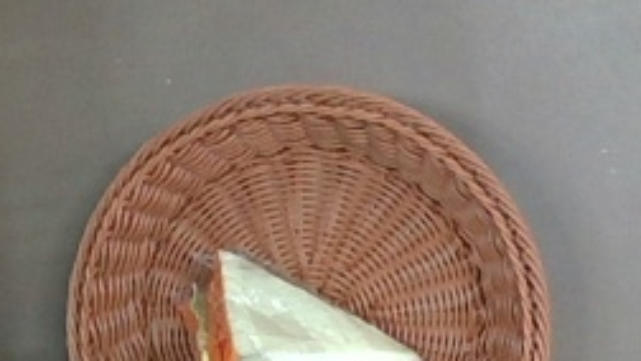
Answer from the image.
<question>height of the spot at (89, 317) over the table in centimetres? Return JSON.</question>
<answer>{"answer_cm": 5.0}</answer>
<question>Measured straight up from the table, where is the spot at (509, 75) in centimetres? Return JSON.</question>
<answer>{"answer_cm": 0.0}</answer>
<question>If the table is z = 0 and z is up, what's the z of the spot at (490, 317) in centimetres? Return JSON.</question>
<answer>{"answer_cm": 2.1}</answer>
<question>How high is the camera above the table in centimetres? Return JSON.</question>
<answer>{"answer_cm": 64.0}</answer>
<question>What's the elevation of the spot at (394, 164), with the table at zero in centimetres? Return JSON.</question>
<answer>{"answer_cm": 2.4}</answer>
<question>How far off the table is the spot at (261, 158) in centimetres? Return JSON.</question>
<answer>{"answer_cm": 1.9}</answer>
